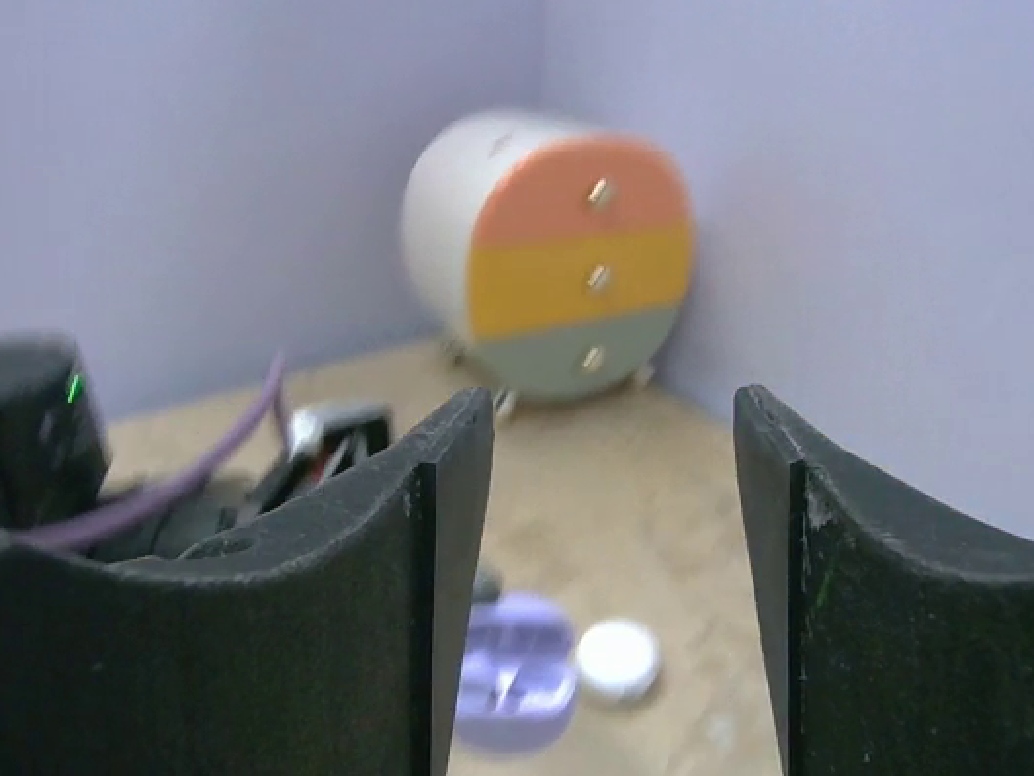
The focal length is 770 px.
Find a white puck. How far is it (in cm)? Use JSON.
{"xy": [616, 651], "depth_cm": 44.8}
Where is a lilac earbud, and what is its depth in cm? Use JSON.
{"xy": [517, 689], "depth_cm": 26.7}
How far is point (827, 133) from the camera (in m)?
0.608
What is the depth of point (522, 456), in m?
0.658
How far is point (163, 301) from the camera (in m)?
0.693
